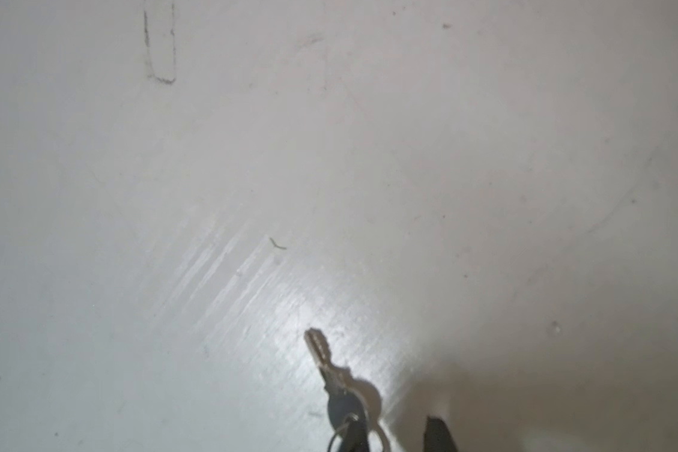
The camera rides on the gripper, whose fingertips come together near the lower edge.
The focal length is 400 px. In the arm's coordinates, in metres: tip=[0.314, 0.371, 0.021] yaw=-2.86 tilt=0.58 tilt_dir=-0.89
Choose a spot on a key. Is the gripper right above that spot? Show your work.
Key: at (345, 400)
Going straight down, the gripper lands at: (405, 418)
Gap right in the picture: about -0.017 m
Gap up in the picture: about 0.003 m
Picture right, in the arm's axes = (cos(yaw), sin(yaw)) = (cos(-2.86), sin(-2.86)) = (-0.961, -0.278)
Picture up, in the arm's axes = (-sin(yaw), cos(yaw)) = (0.278, -0.961)
Move = gap right * picture right + gap up * picture up = -0.017 * (-0.961, -0.278) + 0.003 * (0.278, -0.961) = (0.017, 0.002) m
Goal = tip + move = (0.314, 0.371) + (0.017, 0.002) = (0.331, 0.373) m
Length of the move = sqrt(0.017^2 + 0.002^2) = 0.017 m
Lined up (within 0.02 m)? 0.017 < 0.02, so yes
